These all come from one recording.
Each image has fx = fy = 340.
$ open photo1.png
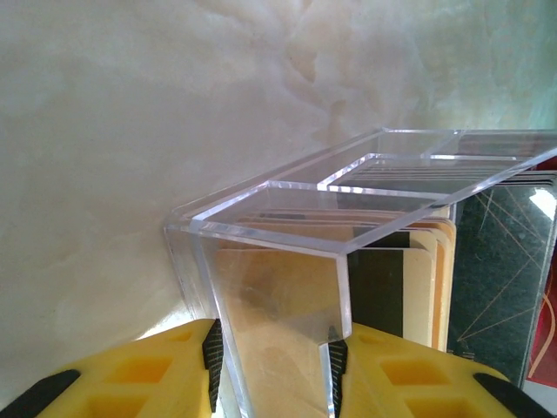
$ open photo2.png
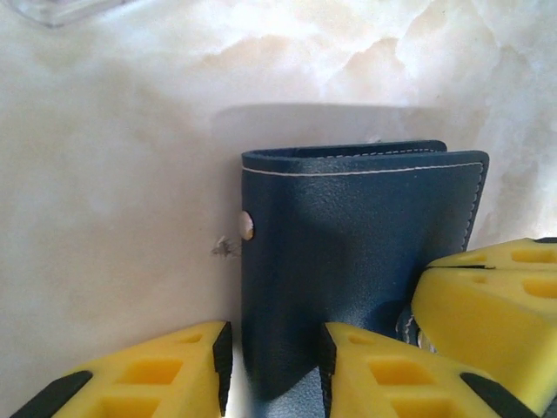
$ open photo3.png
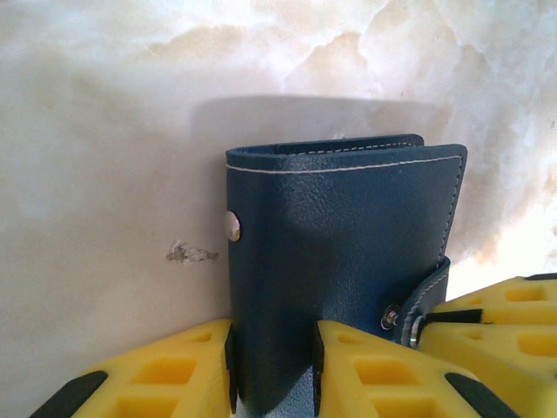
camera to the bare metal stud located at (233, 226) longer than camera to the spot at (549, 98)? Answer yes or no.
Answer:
No
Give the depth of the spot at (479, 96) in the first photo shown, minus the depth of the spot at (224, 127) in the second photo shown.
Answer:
4.3 in
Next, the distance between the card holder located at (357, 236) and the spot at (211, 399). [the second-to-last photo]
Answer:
Roughly 1.9 in
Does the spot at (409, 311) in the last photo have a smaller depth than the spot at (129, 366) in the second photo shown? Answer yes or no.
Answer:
No
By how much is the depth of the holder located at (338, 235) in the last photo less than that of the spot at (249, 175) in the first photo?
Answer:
0.9 in
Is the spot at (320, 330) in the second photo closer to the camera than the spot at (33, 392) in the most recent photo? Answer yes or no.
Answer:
No
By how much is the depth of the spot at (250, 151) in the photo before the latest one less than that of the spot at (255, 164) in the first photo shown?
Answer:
0.8 in
